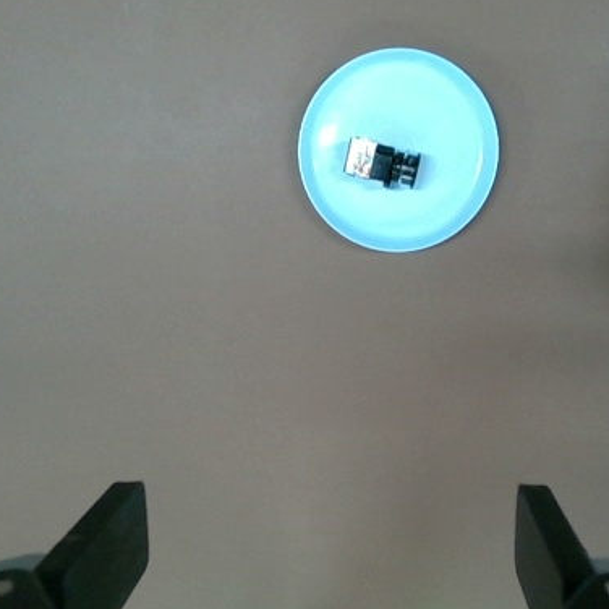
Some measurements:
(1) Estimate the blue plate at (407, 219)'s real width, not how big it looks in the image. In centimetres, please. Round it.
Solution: 19 cm
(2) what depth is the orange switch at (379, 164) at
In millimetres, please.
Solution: 570 mm
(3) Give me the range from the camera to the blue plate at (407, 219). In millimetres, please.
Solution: 604 mm
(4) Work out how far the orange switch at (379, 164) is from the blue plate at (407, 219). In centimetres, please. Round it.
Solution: 6 cm
